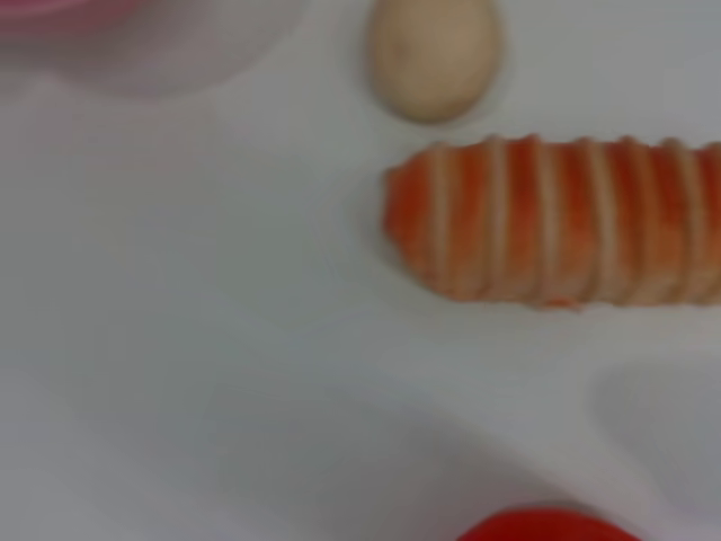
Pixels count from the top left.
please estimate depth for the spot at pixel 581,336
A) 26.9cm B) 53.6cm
A

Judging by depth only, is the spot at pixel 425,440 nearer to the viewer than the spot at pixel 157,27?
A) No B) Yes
B

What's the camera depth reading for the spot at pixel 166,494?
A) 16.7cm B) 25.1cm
B

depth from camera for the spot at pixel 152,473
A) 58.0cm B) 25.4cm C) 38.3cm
B

